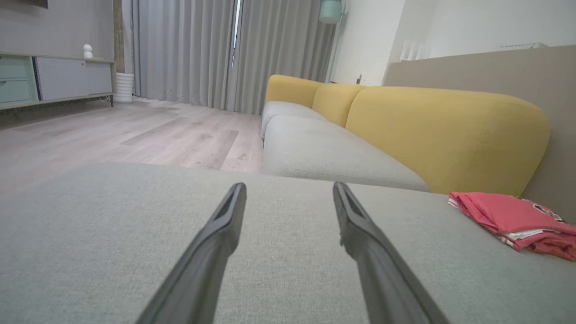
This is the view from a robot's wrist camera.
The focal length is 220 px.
(1) what depth is the surface at (121, 39) at
In centimetres, please. Round it.
Solution: 250 centimeters.
(2) What's the distance to the surface at (389, 26) from the camera position in centimetres? Round it.
Solution: 178 centimeters.
(3) the depth at the surface at (477, 190) in centimetres? Round it.
Solution: 72 centimeters.
(4) Depth ordering question: the surface at (95, 19) in front of the surface at (167, 234) relative to the camera? Answer yes or no.
Solution: No.
(5) Tell me if the surface at (461, 68) is nearer to the camera than 60 centimeters. Answer yes or no.
Solution: No.
